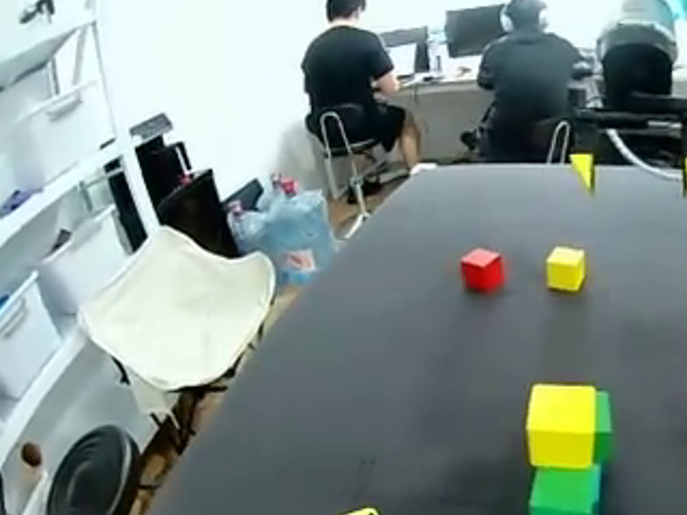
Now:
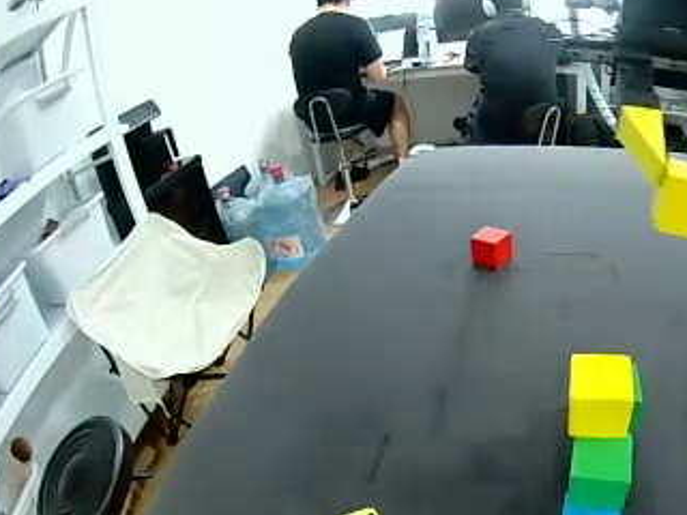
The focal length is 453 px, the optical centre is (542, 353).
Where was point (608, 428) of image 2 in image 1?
[576, 453]
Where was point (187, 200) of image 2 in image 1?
[199, 213]
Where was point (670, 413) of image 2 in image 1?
[652, 435]
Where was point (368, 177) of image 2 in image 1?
[379, 190]
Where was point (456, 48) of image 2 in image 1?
[468, 63]
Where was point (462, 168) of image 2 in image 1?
[462, 188]
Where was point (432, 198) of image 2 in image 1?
[430, 218]
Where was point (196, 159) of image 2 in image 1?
[208, 173]
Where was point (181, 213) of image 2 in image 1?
[193, 225]
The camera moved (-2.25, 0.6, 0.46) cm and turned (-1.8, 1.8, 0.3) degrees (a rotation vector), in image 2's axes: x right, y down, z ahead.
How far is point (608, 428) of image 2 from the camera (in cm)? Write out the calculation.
In image 1: (576, 453)
Lens distortion: small
Corrected for the turn = (576, 453) rotated by (1.8, -1.8, -0.3) degrees = (562, 438)
Parallax in x = 562 - 608 = -46 px
Pixels from centre = 562 - 542 = 20 px
Depth = (focal length * move right - pixels from centre * move ahead) / parallax = (453 * (-2.25) - 20 * 0.46) / (-46) = (-1019.25 - 9.2) / (-46) = -1028.45 / (-46) = 22.4 cm
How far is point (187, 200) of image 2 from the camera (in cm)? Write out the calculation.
In image 1: (199, 213)
Lens distortion: too large to triangulate
Estimated depth ≈ 122.3 cm
